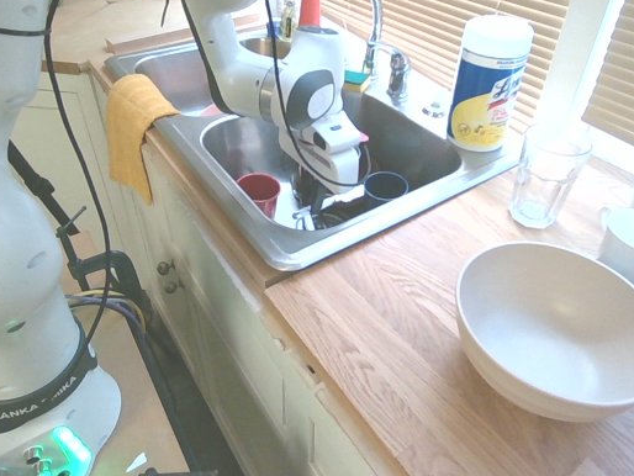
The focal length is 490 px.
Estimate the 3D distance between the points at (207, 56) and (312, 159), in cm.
26.0
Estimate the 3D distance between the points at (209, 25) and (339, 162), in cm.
28.6
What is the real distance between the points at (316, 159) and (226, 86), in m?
0.206
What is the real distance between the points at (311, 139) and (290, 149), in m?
0.121
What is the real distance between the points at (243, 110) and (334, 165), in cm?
16.7
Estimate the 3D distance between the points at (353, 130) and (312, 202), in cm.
18.2
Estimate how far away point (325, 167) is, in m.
0.805
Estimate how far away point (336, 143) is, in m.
0.752
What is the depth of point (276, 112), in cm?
67.7
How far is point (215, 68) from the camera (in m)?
0.690
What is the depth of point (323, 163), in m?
0.808
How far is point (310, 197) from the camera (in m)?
0.907
